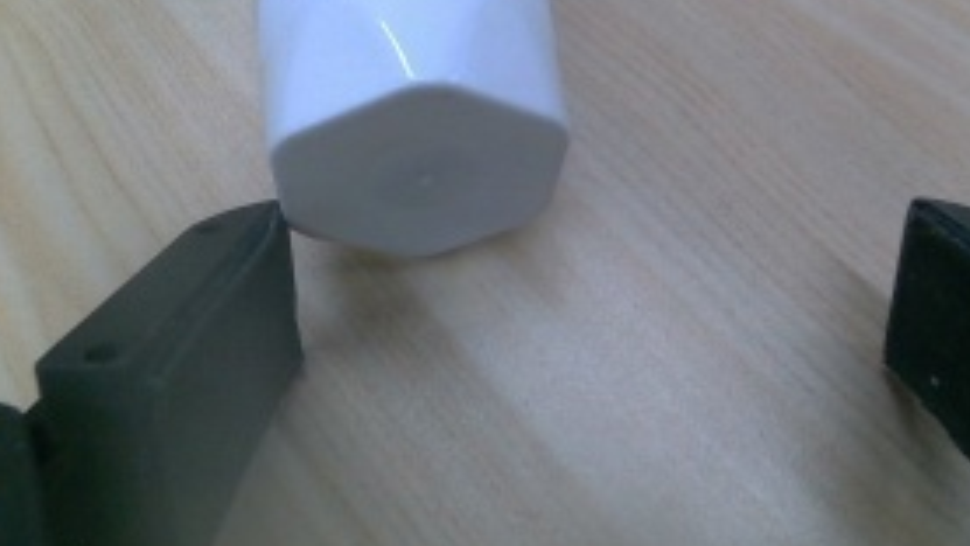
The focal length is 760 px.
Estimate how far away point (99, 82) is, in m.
0.128
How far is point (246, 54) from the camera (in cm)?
13.0
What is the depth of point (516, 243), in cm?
11.3
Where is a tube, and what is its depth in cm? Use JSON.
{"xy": [414, 106], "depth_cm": 8.3}
